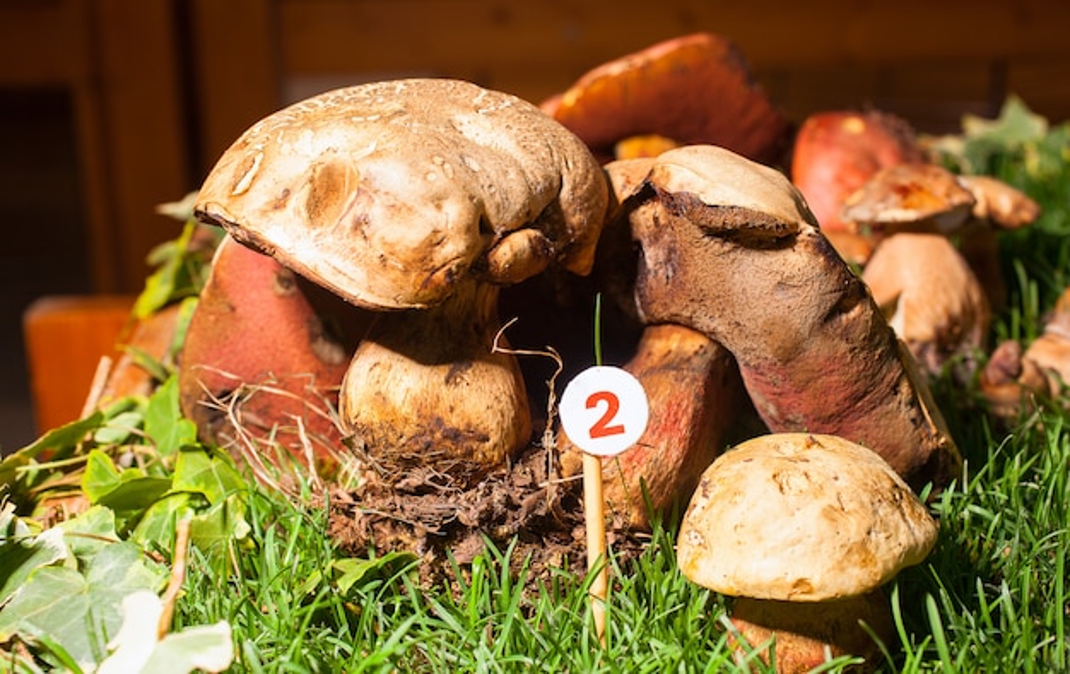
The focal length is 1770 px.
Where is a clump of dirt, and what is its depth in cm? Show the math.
Pixel: (477, 519)
Endpoints: (330, 515), (645, 536)
Size in pixels = √((645 − 330)² + (536 − 515)²) = 316 px
Real size ≈ 11.5 cm
Distance = focal length × real size / size in pixels = 1770 × 11.5 / 316 = 64.4 cm
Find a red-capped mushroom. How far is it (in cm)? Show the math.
Pixel: (676, 100)
Endpoints: (547, 100), (787, 118)
Size in pixels = √((787 − 547)² + (118 − 100)²) = 241 px
Real size ≈ 11.6 cm
Distance = focal length × real size / size in pixels = 1770 × 11.6 / 241 = 85.2 cm
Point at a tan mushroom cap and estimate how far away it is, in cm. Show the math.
Pixel: (409, 189)
Endpoints: (204, 189), (604, 192)
Size in pixels = √((604 − 204)² + (192 − 189)²) = 400 px
Real size ≈ 13.8 cm
Distance = focal length × real size / size in pixels = 1770 × 13.8 / 400 = 61.1 cm
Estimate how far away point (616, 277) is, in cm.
68.5
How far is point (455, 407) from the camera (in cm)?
63.0
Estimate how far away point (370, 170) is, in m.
0.604
